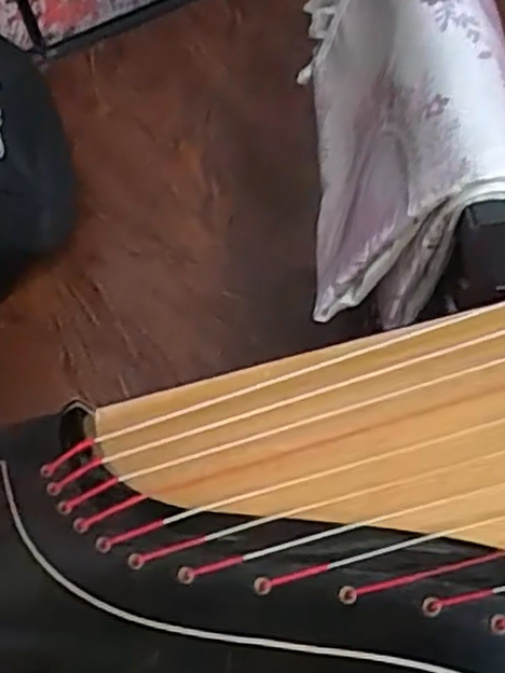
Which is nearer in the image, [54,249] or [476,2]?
[476,2]

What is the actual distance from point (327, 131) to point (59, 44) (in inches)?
30.17

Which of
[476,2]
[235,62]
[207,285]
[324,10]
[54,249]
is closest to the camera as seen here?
[476,2]

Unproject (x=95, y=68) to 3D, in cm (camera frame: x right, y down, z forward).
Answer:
(-24.0, -40.9, 123.2)

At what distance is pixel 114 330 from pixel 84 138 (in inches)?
13.51

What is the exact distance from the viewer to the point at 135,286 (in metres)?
1.120

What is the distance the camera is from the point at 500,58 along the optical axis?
469 millimetres

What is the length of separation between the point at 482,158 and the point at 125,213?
78.2 centimetres

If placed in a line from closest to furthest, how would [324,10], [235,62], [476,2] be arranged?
[476,2] < [324,10] < [235,62]

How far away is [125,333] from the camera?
109.1cm

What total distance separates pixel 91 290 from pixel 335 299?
637 mm

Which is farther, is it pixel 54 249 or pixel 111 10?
pixel 111 10

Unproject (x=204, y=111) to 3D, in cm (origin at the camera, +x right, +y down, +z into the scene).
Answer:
(-7.2, -33.5, 120.0)

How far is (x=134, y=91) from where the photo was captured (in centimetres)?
122.8

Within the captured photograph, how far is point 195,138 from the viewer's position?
1201 mm

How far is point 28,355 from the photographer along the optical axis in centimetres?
107.4

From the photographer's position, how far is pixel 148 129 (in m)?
1.229

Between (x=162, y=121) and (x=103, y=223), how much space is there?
0.189 metres

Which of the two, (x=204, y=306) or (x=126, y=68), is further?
(x=126, y=68)

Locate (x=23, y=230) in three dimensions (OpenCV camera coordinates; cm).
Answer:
(-27.3, -12.7, 96.1)

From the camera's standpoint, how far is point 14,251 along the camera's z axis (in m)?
0.962

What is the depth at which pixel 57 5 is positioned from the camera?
4.038 feet

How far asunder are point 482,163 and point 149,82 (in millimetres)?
887
